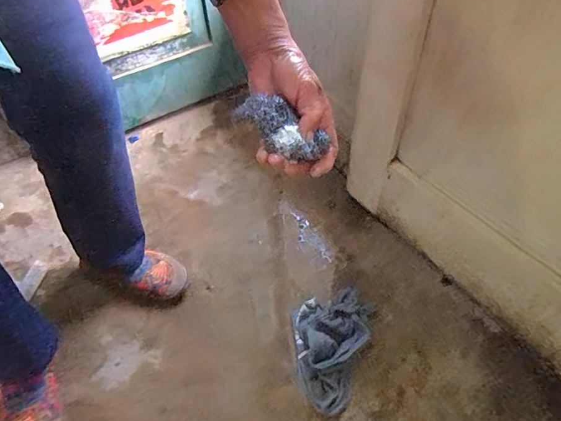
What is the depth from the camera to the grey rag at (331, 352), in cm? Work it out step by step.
Opposite edges: (328, 299), (339, 414)
Real size across the line of sight ≈ 19.3 cm
Apparent size = √((339 − 328)² + (414 − 299)²) = 116 px
Focal length ≈ 390 px
Depth = focal length × real size ÷ apparent size = 390 × 19.3 ÷ 116 = 64.9 cm
